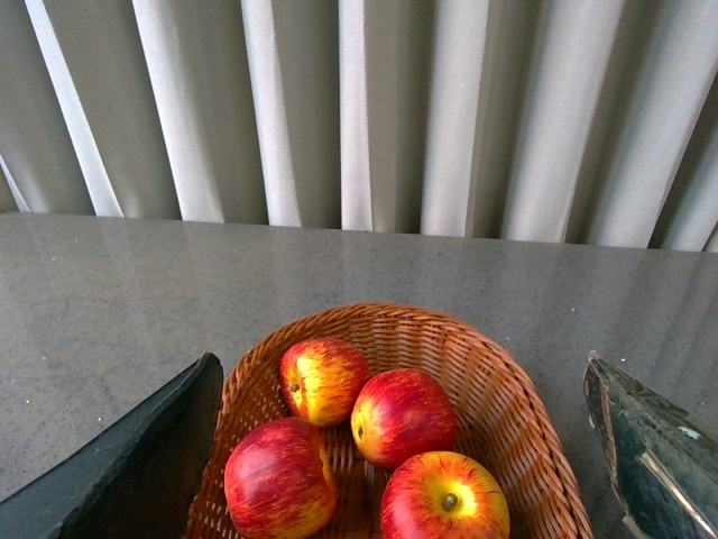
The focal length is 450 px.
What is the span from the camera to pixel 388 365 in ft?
1.380

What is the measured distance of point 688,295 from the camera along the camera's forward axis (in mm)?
559

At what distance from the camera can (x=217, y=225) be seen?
29.19 inches

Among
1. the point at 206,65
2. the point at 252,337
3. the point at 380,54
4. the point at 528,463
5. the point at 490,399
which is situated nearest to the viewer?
the point at 528,463

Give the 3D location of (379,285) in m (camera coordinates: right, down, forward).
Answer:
(0.029, 0.012, 0.578)

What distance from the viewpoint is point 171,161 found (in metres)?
0.696

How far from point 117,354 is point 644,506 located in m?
0.504

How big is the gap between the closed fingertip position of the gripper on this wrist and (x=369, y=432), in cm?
20.8

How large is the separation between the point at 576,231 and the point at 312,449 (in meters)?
0.584

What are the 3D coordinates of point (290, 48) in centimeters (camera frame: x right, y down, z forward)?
(-8.7, -29.4, 57.6)

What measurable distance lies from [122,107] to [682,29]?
0.745m

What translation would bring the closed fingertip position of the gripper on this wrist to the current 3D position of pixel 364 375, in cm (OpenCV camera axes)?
(-0.4, 5.4, 23.7)

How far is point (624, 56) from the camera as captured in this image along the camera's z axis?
1.801ft

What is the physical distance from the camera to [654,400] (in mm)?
81

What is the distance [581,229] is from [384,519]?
59.6cm

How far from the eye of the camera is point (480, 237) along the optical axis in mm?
713

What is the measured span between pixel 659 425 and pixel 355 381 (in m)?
0.266

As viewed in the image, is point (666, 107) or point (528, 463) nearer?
point (528, 463)

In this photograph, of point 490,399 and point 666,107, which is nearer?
point 490,399

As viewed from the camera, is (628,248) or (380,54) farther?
(628,248)

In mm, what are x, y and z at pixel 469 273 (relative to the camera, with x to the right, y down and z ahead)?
(151, -4, 606)

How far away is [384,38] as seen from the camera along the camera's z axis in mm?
543

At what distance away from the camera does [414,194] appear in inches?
27.45

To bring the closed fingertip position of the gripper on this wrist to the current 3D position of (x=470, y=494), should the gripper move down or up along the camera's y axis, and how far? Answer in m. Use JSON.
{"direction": "down", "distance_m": 0.097}

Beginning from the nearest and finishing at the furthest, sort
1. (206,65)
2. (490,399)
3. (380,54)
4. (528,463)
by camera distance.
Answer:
(528,463) < (490,399) < (380,54) < (206,65)

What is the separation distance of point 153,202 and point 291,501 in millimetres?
663

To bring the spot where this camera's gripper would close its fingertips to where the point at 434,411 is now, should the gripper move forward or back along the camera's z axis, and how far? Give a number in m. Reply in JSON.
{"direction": "forward", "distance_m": 0.192}
